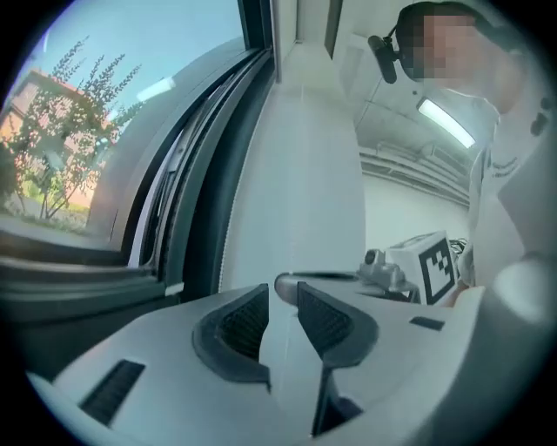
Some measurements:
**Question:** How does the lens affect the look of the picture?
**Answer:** Fisheye distortion with dark, rounded corners

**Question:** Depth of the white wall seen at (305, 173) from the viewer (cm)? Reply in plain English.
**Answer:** 22.5 cm.

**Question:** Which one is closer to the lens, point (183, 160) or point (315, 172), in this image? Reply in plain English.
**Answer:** It's point (183, 160).

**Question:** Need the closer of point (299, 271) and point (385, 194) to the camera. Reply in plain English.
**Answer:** Closer: point (299, 271)

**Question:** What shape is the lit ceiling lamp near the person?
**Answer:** It is a long, narrow rectangle.

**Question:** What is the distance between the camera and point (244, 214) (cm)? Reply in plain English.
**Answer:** 21.5 cm from the camera.

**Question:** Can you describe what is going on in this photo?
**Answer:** A gripper with two dark ribbed fingers is seen close up in a pale room beside a window. A person wearing something dark on their head stands on the right, near a box-like device with a black and white marker. Outside the window there are a leafy plant and part of a building.

